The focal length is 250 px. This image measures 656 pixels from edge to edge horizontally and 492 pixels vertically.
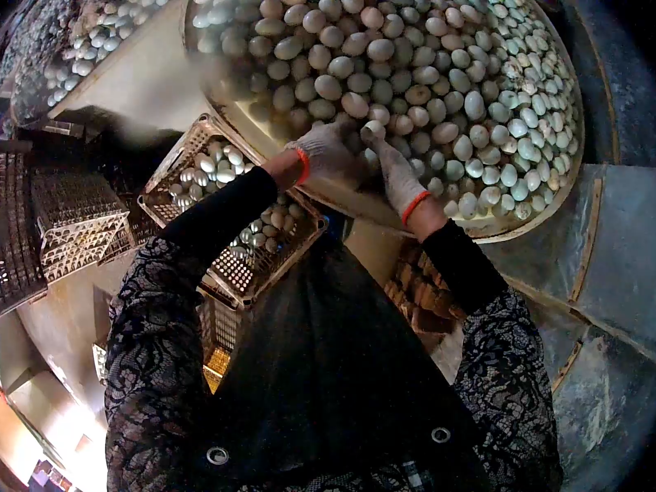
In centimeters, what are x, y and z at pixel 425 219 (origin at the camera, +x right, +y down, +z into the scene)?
(14.0, -3.7, 33.8)

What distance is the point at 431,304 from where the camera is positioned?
3.366 ft

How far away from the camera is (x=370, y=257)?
1337mm

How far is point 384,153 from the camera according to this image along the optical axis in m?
0.343

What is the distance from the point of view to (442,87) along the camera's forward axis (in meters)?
0.365

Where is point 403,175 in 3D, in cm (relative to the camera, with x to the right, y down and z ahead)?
(10.9, -10.1, 33.9)

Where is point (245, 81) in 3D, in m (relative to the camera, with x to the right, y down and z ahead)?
(-0.131, -0.275, 0.335)

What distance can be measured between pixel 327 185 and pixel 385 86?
216mm

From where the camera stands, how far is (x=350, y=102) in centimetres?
36.9

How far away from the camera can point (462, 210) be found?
42.5cm

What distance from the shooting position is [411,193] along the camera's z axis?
13.27 inches

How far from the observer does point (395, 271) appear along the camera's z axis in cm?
132.7

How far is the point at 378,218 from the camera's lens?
413 mm
